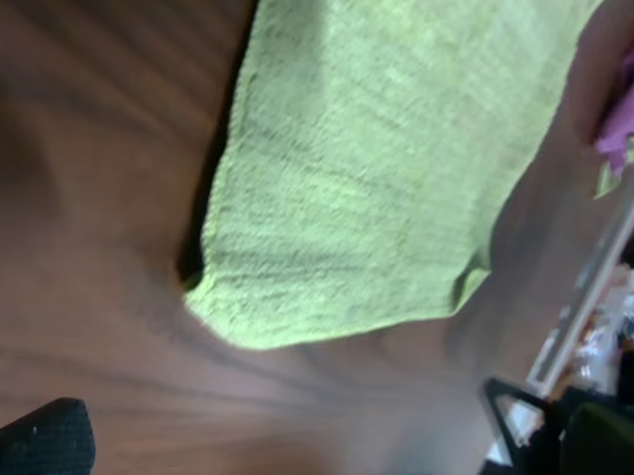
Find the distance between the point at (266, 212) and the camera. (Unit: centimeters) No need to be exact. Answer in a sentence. It's about 19 cm away.
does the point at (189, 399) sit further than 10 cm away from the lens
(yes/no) yes
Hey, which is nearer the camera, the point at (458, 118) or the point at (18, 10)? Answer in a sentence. The point at (18, 10) is the nearer one.
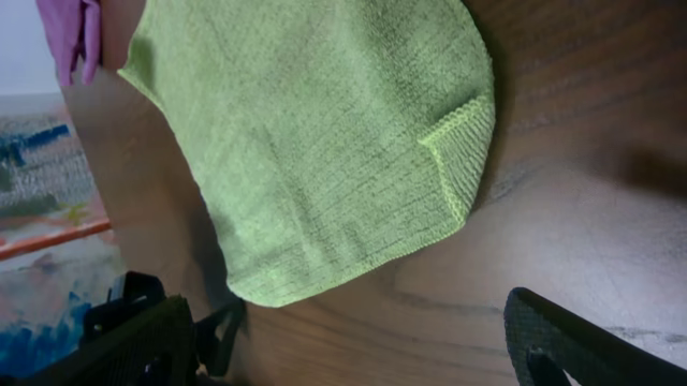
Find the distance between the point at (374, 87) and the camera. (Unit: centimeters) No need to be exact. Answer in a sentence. It's about 16 cm away.
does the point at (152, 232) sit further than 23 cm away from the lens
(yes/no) yes
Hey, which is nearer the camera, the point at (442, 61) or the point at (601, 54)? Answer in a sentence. The point at (601, 54) is the nearer one.
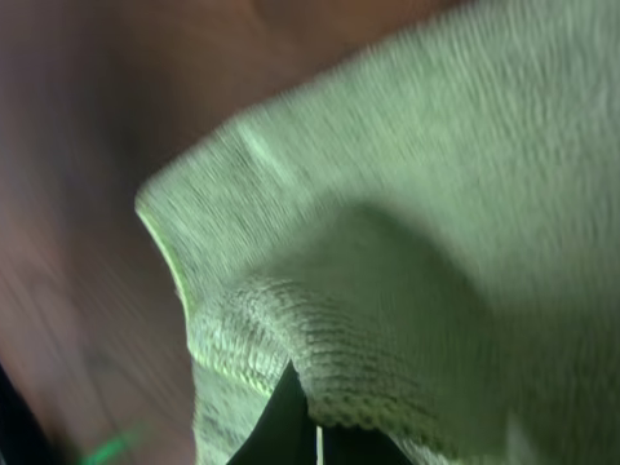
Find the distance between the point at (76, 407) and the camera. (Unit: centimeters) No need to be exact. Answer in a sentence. It's about 29 cm away.
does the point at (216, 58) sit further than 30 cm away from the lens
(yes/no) no
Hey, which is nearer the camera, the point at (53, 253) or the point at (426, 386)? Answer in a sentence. The point at (426, 386) is the nearer one.
